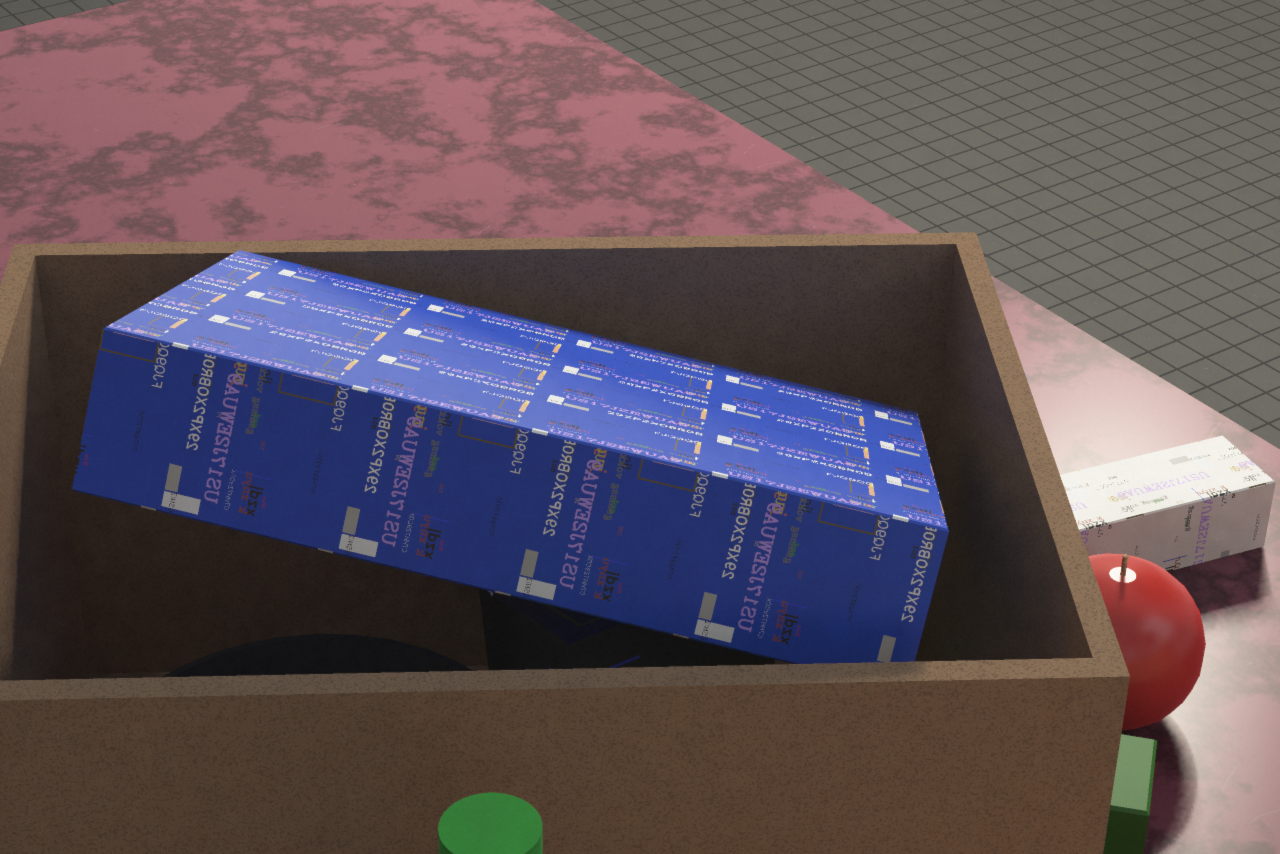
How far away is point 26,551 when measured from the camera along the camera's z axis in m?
0.999

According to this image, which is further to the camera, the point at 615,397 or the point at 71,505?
the point at 71,505

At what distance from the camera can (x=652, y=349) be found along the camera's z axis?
40.47 inches

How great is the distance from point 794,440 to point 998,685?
0.146 m

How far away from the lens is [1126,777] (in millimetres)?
1024

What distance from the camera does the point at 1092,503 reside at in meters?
1.206

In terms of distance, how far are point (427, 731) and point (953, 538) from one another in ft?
1.099

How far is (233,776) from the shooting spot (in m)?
0.806

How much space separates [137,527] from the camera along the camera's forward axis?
110.2 centimetres

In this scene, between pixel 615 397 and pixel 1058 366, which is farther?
pixel 1058 366

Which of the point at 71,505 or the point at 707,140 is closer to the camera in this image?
the point at 71,505

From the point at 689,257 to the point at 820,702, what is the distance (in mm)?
291

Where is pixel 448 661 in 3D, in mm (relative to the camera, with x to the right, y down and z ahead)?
(-81, 99, 1056)

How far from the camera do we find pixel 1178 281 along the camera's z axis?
9.000ft

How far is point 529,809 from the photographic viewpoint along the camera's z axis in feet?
2.387

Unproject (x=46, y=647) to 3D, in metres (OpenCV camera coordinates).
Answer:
(-0.246, 0.091, 1.039)

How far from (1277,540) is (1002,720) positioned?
0.487 meters
